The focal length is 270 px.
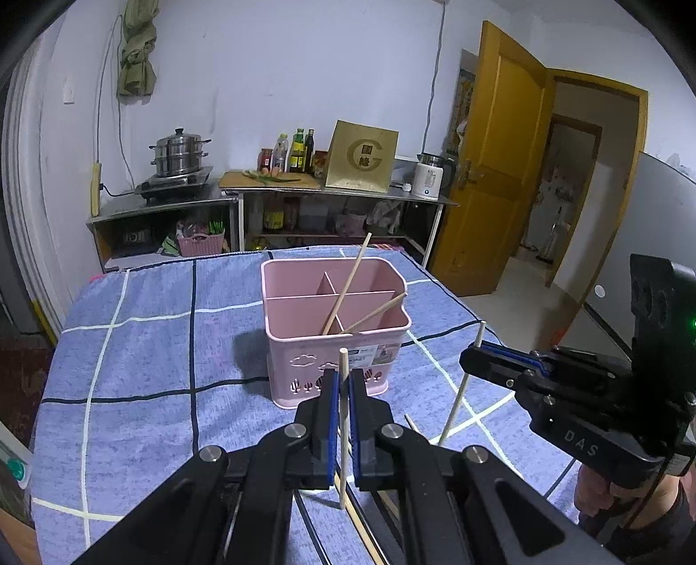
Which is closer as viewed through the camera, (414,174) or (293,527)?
(293,527)

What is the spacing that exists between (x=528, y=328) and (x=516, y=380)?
2.081m

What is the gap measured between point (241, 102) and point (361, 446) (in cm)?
162.7

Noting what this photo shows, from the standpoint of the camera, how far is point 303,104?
128.9 cm

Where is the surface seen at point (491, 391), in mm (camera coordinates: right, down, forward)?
(211, 156, 338)

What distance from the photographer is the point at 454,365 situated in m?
0.376

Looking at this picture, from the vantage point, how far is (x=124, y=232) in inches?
38.68

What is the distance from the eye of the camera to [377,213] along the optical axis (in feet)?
5.138

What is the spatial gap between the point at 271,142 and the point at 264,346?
1.366 m

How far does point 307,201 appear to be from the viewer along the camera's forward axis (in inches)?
58.30

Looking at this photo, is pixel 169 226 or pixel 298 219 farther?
pixel 298 219

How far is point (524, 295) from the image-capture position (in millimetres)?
2206

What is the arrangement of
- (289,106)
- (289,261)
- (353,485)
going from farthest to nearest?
(289,106) → (289,261) → (353,485)

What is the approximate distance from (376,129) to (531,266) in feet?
9.767

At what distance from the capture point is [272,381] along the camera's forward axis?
29.9cm

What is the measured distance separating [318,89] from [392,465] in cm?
167.2

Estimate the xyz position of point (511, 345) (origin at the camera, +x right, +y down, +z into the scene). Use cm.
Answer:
(109.3, 39.7, 154.6)

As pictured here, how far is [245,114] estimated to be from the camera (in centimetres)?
121.8

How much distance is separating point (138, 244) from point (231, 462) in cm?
140.3

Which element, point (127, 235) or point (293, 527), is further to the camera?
point (127, 235)

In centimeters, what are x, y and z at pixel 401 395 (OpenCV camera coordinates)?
(6.8, 14.2, 31.9)

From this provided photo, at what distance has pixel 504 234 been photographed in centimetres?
177.3

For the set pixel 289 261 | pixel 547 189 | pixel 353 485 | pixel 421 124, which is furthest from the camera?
pixel 547 189
